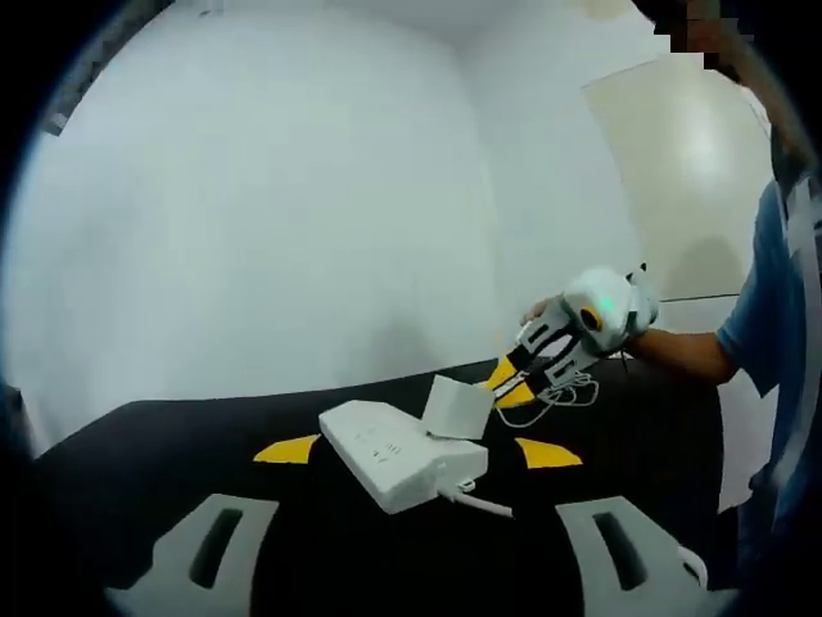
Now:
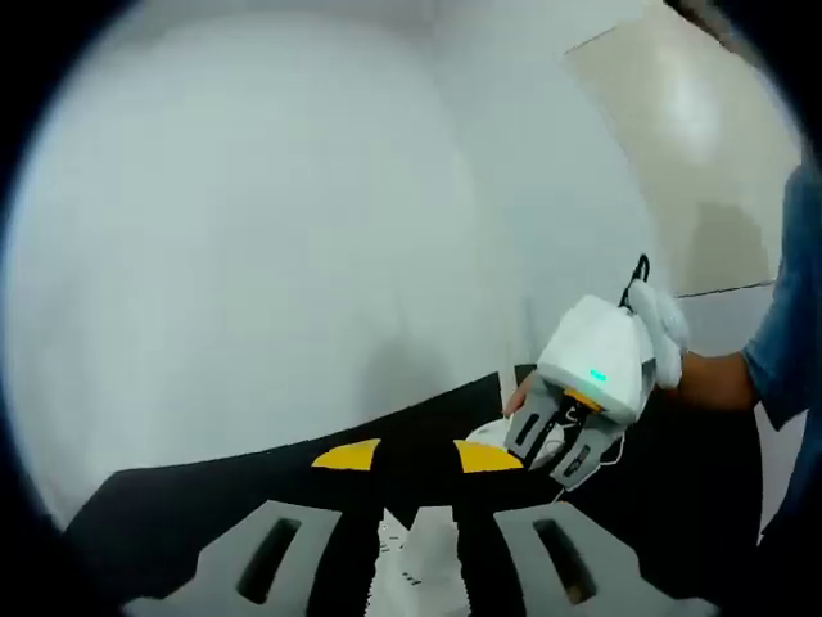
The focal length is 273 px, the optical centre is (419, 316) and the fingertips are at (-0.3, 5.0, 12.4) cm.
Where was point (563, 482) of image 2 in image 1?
[551, 381]
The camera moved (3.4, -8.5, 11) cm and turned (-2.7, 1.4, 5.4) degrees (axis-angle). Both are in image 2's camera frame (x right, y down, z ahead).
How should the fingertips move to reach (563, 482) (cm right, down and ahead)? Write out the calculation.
Same point in image 1: (551, 381)
Lens distortion: too large to triangulate
Depth ≈ 15.1 cm
Right of the camera ≈ 10.5 cm
Down from the camera ≈ 12.1 cm
Offset = (right, down, depth) - fingertips = (10.5, 12.1, 15.1) - (-0.3, 5.0, 12.4) = (10.8, 7.1, 2.7) cm
Would the fingertips close on that exact spot? no
